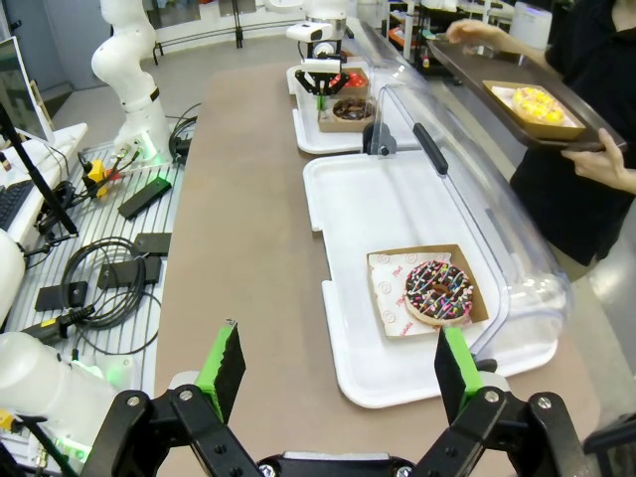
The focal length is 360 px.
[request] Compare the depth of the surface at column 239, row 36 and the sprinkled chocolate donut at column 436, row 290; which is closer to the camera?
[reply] the sprinkled chocolate donut at column 436, row 290
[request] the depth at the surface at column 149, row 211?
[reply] about 844 millimeters
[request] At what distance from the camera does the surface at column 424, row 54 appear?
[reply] about 2678 millimeters
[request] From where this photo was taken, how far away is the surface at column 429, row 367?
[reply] about 414 millimeters
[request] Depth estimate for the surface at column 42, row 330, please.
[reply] about 572 millimeters
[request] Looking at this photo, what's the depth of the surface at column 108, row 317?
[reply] about 636 millimeters
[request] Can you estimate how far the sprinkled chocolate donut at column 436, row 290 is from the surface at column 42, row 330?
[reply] about 738 millimeters
